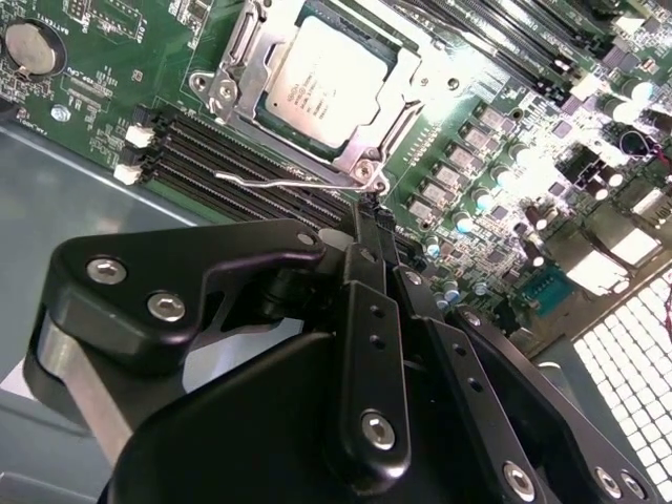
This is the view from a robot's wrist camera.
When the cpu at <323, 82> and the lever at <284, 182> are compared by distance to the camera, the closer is the cpu.
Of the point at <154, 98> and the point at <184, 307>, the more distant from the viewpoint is the point at <154, 98>.
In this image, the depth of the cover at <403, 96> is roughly 18 centimetres.
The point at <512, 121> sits 18 centimetres from the camera.
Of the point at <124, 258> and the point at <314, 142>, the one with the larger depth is the point at <314, 142>.
